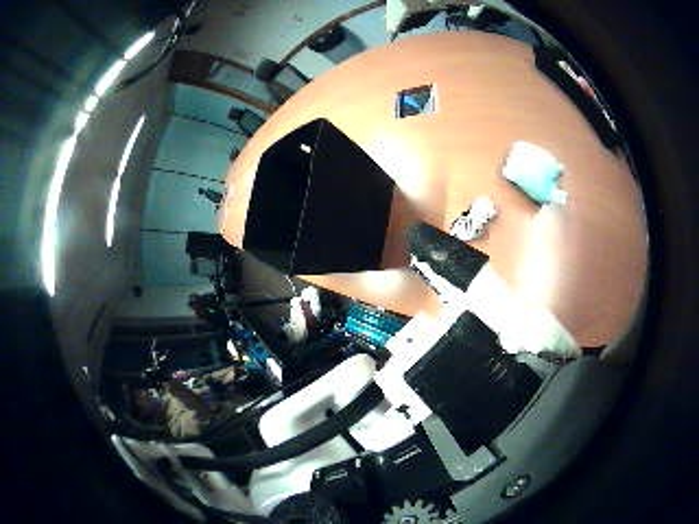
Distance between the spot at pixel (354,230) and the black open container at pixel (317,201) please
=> Around 0.11 meters, point to point.
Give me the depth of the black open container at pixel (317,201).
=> The depth is 0.26 meters.
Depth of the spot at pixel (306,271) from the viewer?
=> Maybe 0.27 meters.
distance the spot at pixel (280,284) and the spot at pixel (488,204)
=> Approximately 2.32 meters.
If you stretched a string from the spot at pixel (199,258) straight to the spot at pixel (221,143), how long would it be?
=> roughly 3.45 meters
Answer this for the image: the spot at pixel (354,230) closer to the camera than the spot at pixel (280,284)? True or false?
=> true
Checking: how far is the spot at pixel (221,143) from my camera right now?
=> Roughly 3.47 meters.
